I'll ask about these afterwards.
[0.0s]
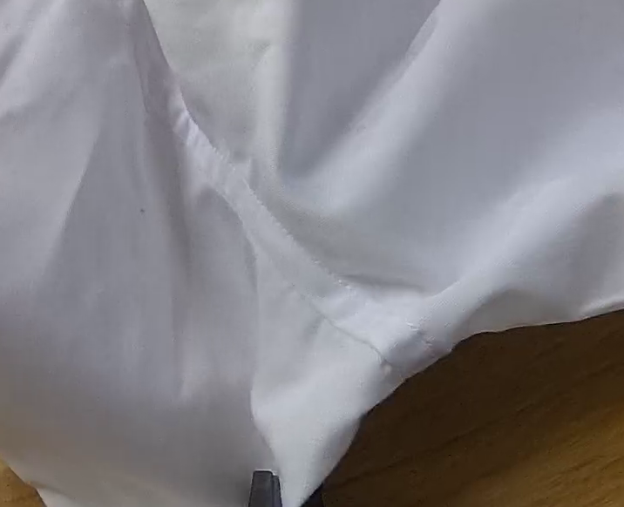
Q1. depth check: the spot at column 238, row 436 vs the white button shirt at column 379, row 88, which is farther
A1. The white button shirt at column 379, row 88

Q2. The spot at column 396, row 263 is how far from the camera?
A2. Roughly 139 mm

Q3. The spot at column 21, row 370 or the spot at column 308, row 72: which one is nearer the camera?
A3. The spot at column 21, row 370

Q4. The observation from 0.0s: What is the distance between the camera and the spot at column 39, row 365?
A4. Roughly 135 mm

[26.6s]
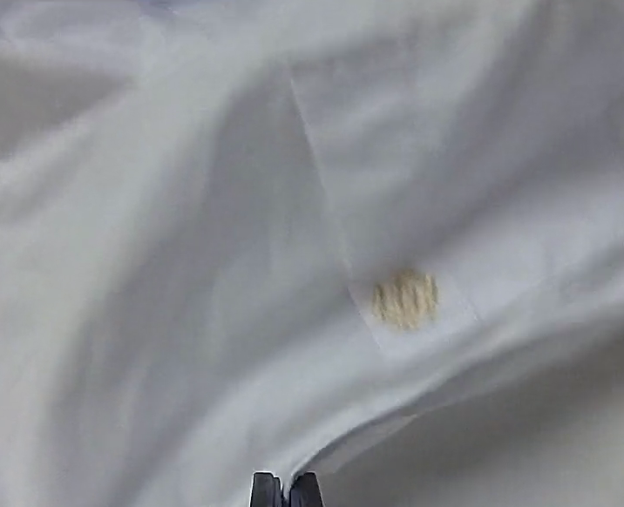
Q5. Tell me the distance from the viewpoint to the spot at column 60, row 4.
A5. Roughly 271 mm

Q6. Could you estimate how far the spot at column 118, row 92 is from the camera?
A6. Roughly 240 mm

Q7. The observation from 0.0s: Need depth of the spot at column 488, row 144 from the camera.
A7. Roughly 154 mm

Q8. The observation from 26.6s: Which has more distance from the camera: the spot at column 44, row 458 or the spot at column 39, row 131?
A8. The spot at column 39, row 131

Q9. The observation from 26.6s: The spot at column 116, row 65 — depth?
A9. Roughly 246 mm

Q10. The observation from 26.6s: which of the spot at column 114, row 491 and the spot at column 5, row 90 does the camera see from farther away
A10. The spot at column 5, row 90

